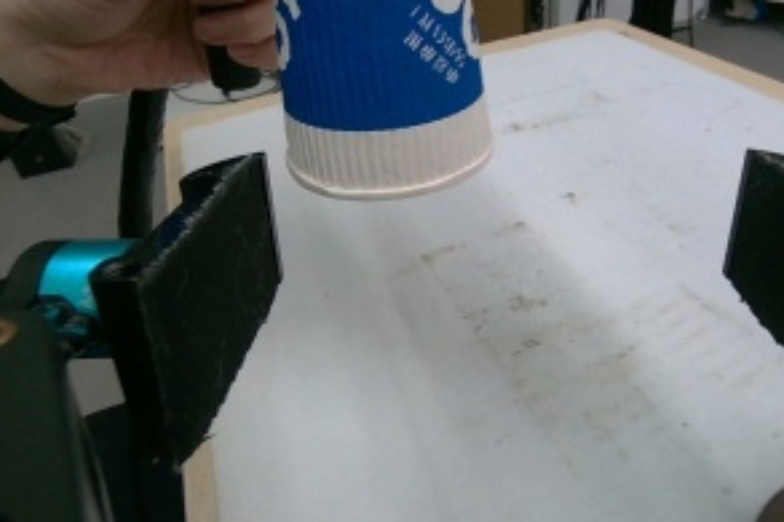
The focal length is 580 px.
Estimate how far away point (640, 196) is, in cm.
41.4
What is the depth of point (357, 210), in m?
0.426
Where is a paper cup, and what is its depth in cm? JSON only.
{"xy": [389, 132], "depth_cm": 17.9}
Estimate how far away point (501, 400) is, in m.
0.279
